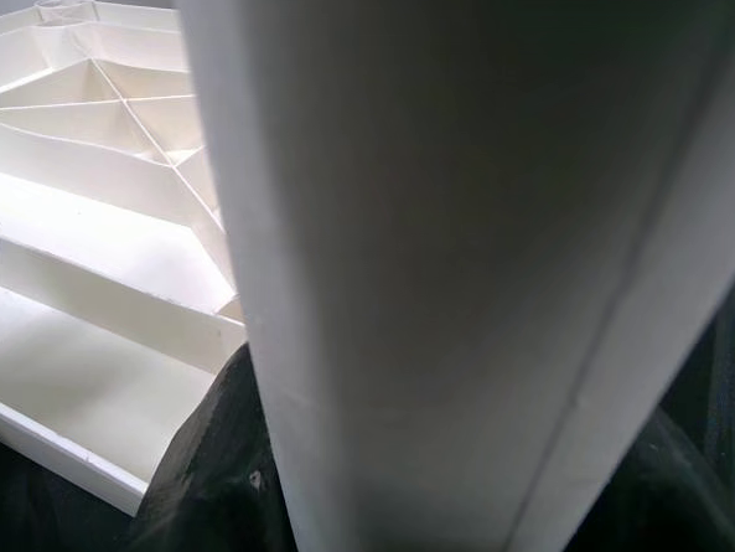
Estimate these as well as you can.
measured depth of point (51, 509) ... 15 centimetres.
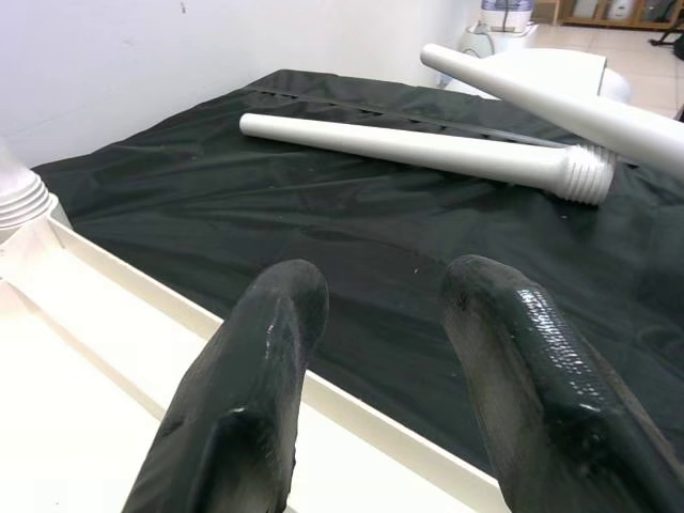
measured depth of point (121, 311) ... 32 centimetres.
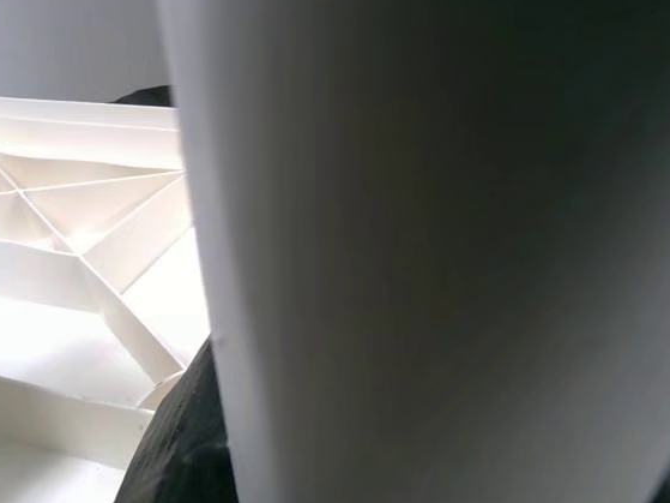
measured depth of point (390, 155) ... 5 centimetres.
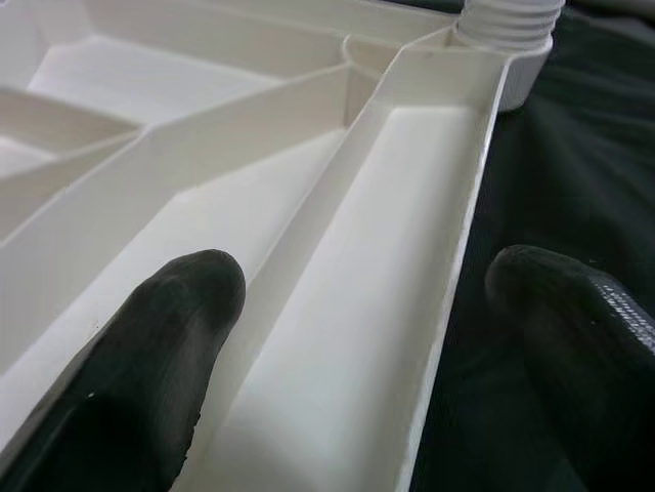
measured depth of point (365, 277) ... 16 centimetres.
